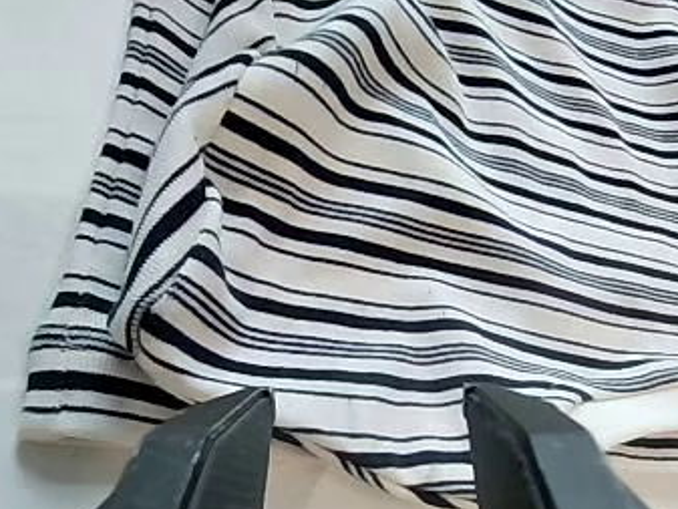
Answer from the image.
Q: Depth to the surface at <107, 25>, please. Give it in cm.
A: around 17.4 centimeters
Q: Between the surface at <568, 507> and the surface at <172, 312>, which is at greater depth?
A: the surface at <172, 312>
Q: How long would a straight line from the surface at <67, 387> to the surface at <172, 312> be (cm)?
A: around 2.7 centimeters
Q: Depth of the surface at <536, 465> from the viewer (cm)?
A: around 6.6 centimeters
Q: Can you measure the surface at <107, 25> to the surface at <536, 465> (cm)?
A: around 15.8 centimeters
